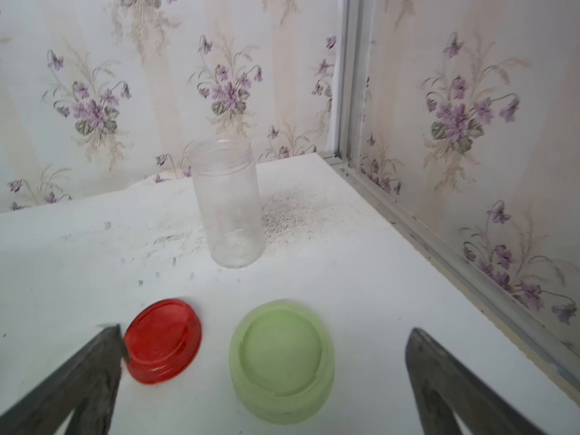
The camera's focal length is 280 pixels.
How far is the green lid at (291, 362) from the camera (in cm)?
20.8
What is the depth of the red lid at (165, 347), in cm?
24.8
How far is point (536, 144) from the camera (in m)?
0.266
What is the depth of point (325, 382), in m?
0.194
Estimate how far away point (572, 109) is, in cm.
23.6
